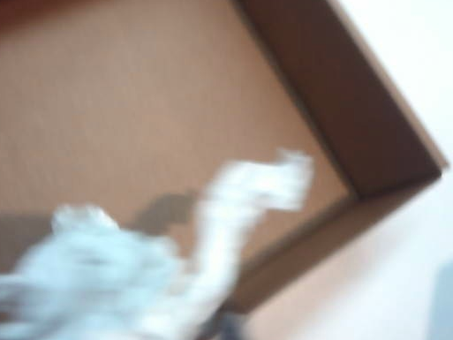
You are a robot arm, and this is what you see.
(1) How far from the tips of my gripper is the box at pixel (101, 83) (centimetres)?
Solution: 14.0 cm.
